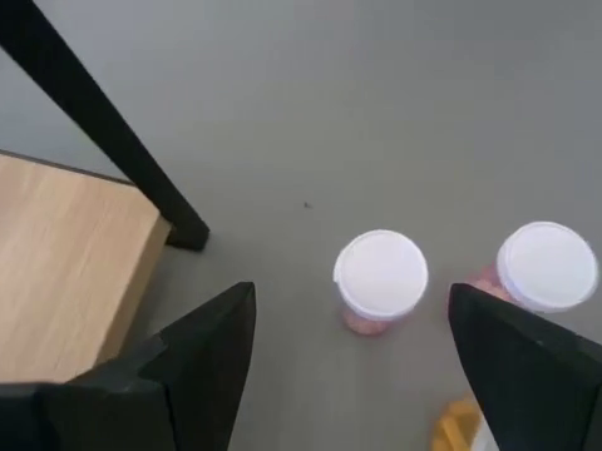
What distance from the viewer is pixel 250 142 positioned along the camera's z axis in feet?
0.721

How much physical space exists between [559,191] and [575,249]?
0.300ft

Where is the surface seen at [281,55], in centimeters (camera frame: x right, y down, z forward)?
(-1.1, -9.9, 23.7)

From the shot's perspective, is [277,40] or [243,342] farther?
[277,40]

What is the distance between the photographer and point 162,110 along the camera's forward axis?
23.3cm

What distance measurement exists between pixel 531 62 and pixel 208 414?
0.787 feet

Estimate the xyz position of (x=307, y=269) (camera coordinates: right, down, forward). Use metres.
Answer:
(0.003, 0.021, 0.191)

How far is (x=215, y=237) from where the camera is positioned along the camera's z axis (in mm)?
202

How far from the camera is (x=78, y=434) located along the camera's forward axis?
41 millimetres

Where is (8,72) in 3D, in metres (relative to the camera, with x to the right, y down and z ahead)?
(-0.178, -0.093, 0.252)

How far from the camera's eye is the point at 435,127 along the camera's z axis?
21.2cm

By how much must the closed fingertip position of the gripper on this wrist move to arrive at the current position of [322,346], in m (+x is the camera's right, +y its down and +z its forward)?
(-0.005, 0.033, 0.069)

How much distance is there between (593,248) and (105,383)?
20.5 cm

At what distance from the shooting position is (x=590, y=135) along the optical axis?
20.1 cm

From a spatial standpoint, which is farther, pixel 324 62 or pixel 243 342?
pixel 324 62

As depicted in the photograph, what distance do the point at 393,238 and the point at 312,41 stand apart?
0.532 ft

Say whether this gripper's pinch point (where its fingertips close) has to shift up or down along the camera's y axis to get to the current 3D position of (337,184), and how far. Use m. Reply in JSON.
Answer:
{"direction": "up", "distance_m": 0.041}

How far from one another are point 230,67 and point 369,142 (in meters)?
0.095

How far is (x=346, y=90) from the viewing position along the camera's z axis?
225mm

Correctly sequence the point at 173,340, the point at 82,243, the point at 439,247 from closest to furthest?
the point at 173,340 → the point at 82,243 → the point at 439,247

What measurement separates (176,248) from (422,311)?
11.9cm

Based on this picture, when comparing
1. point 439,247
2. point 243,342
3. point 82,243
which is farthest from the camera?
point 439,247

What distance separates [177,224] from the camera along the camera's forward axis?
16.1cm

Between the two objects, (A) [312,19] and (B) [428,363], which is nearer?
(B) [428,363]

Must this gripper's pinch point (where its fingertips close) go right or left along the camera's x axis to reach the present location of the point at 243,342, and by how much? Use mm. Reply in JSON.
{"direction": "left", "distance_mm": 28}

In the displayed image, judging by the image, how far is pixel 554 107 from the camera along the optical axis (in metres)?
0.208

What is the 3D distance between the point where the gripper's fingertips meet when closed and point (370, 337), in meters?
0.075
